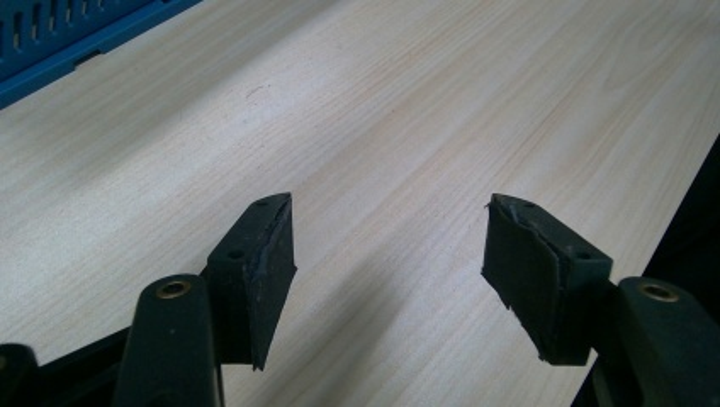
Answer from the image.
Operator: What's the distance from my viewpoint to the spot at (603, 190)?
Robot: Around 177 mm.
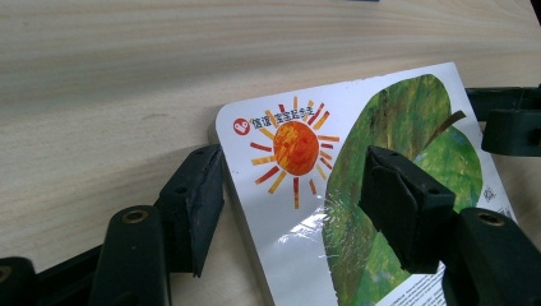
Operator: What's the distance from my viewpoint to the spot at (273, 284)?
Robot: Around 102 mm.
